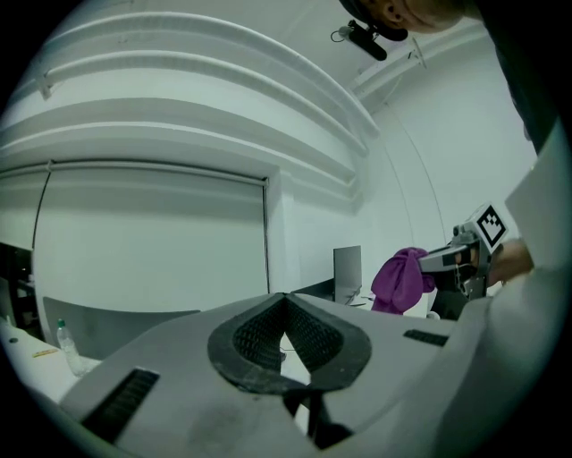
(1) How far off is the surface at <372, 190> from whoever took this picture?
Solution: I'd say 134.4 cm.
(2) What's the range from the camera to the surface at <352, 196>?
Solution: It's roughly 150.2 cm from the lens.
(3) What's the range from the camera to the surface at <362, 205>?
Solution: About 141.9 cm.
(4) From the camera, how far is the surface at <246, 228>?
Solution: Close to 90.0 cm.
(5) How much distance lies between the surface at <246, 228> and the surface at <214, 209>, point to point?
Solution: Best guess: 24.0 cm.
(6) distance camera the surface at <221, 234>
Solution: I'd estimate 79.7 cm.
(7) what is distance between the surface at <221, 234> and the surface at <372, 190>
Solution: I get 156.1 cm.
